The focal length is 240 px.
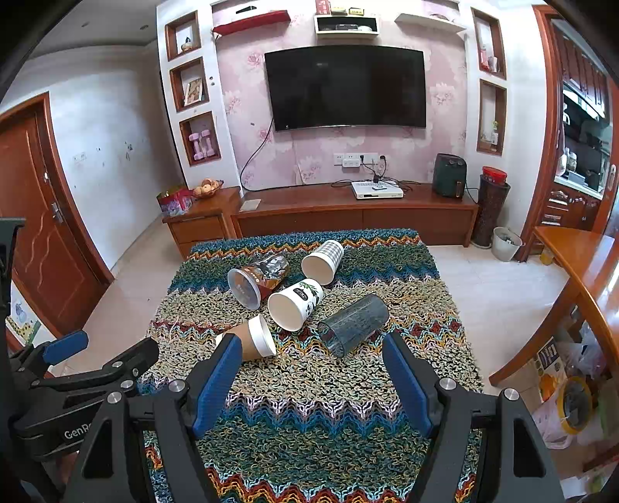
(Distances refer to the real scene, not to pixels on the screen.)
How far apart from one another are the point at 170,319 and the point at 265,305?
0.733 feet

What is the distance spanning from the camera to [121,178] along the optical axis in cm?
173.9

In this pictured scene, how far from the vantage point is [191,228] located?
4.664 ft

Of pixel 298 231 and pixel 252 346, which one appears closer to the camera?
pixel 252 346

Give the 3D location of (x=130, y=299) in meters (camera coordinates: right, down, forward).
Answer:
(-1.457, 0.205, 1.482)

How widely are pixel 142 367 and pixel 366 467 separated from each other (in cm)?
28.5

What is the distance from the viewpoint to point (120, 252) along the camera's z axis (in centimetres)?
185.1

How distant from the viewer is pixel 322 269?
467 millimetres

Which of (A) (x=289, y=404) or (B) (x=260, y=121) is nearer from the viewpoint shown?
(A) (x=289, y=404)

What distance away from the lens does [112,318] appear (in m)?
1.342

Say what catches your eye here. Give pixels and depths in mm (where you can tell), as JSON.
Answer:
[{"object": "dark clear tumbler", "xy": [353, 323]}, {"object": "brown-sleeved paper cup", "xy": [253, 339], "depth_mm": 335}, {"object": "wooden table", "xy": [587, 263]}, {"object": "brown printed sleeve", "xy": [257, 281], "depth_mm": 426}, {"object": "checked paper cup", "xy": [322, 262], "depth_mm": 457}, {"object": "white panda cup", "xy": [296, 304], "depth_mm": 365}]

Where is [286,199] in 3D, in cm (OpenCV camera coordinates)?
(-18.6, -50.6, 156.6)

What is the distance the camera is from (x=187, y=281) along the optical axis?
54.6cm

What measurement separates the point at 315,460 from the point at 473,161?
200.0cm

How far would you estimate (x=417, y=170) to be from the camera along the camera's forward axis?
159.6 cm

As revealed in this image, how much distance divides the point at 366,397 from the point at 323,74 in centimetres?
169.5

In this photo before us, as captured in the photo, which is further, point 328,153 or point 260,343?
point 328,153

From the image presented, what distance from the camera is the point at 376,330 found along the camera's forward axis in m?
0.369
